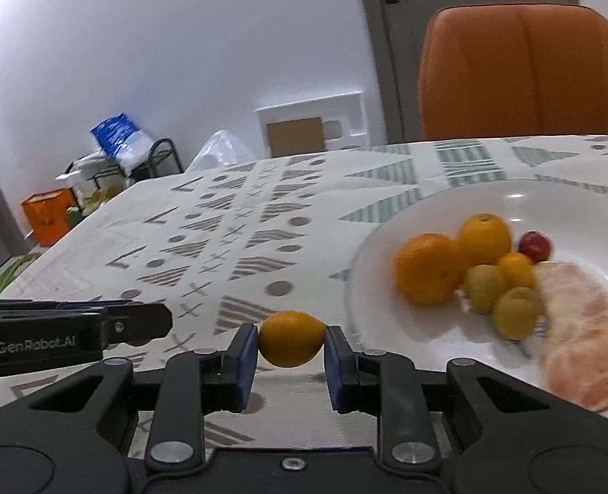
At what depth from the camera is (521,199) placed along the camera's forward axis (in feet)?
0.842

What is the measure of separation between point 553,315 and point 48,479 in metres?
0.224

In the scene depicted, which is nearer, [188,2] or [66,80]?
[188,2]

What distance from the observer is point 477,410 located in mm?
68

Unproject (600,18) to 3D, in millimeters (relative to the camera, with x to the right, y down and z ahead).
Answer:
(554, -416, 521)

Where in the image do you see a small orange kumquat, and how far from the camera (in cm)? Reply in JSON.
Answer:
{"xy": [292, 337], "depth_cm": 13.1}

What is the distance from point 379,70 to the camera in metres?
1.502

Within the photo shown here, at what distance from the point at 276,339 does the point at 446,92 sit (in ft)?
1.900

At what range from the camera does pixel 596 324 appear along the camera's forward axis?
0.539ft

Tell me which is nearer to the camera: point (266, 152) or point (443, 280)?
point (443, 280)

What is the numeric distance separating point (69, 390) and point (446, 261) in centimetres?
19.5

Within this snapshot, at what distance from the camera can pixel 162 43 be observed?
1.613 m

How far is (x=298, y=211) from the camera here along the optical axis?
374 mm

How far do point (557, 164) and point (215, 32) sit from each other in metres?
1.589

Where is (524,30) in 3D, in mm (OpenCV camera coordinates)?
(399, -384, 586)

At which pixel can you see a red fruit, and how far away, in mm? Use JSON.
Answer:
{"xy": [534, 245], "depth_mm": 226}

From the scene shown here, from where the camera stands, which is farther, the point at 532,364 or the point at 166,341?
the point at 166,341

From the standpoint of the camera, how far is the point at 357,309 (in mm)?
202

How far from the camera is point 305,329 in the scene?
5.22 inches
